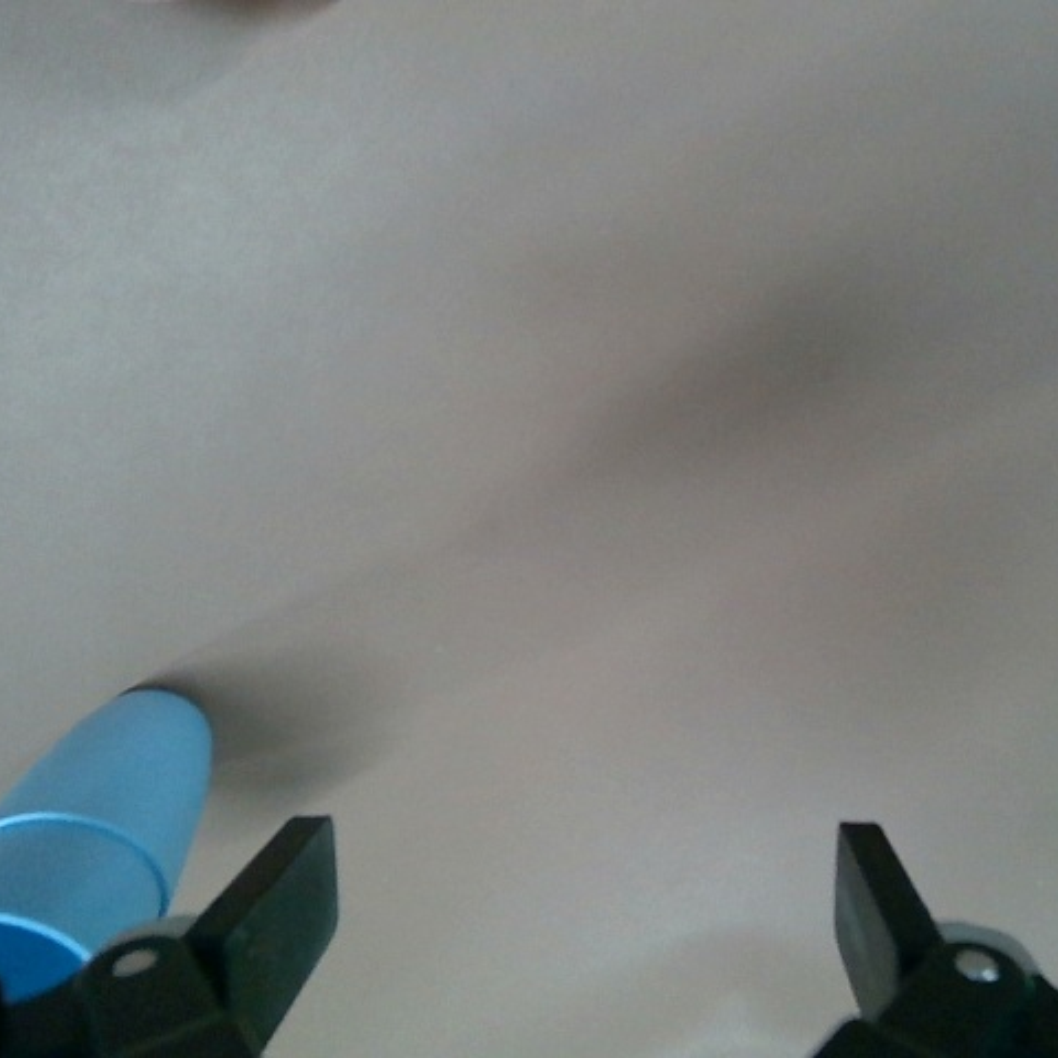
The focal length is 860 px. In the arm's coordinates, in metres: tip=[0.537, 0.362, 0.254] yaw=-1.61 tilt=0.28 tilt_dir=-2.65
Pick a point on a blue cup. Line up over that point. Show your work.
Blue cup: pixel (76, 834)
Going straight down, the gripper lands at: (543, 467)
Error right in the image ≈ -0.183 m
Error up in the image ≈ -0.101 m
Image right, in the arm's axes = (cos(yaw), sin(yaw)) = (cos(-1.61), sin(-1.61)) = (-0.039, -0.999)
Image up, in the arm's axes = (-sin(yaw), cos(yaw)) = (0.999, -0.039)
Move = error right · image right + error up · image up = -0.183 · (-0.039, -0.999) + (-0.101) · (0.999, -0.039) = (-0.094, 0.187) m
Target = tip + move = (0.537, 0.362) + (-0.094, 0.187) = (0.443, 0.549) m
Distance to move = √((-0.094)² + 0.187²) = 0.209 m
Already lined up (within 0.02 m)? 0.209 ≥ 0.02, so no
